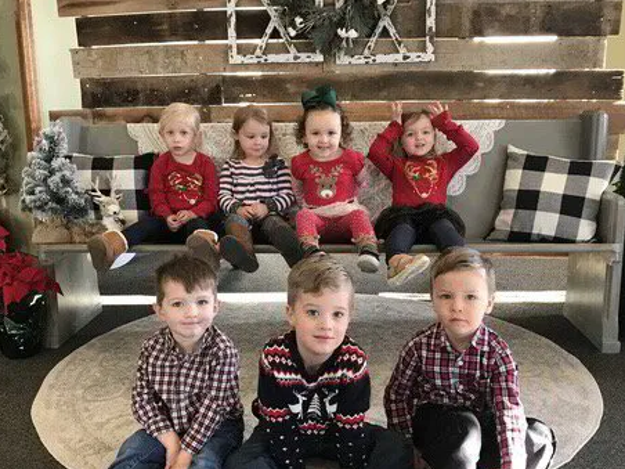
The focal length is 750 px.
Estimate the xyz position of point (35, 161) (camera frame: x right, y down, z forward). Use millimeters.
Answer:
(-1137, -300, 3093)

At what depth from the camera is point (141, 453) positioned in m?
1.98

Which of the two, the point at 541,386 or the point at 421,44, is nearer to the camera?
the point at 541,386

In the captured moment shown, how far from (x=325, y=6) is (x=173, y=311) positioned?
2.63 meters

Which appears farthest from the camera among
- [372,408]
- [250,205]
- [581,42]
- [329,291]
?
[581,42]

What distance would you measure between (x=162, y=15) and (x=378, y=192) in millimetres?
1786

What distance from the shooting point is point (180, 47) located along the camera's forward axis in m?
4.32

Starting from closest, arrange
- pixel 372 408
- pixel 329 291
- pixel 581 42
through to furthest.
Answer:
1. pixel 329 291
2. pixel 372 408
3. pixel 581 42

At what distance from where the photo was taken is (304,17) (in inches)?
163

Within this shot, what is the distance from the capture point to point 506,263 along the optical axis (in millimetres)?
4542

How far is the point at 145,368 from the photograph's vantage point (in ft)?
6.75

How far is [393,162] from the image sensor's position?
3.20m

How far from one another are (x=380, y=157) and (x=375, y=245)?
54 cm

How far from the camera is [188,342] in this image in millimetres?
2038

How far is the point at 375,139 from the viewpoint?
338cm

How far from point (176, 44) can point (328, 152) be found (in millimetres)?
1590

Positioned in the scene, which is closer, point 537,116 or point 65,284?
point 65,284

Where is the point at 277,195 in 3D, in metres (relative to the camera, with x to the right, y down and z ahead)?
(-0.15, -0.17, 3.23)

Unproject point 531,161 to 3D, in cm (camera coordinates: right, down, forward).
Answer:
(97, -32, 334)

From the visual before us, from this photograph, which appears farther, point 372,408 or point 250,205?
point 250,205

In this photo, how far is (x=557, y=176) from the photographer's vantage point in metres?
3.22

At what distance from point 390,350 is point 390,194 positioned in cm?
74

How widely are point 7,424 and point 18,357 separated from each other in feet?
2.05
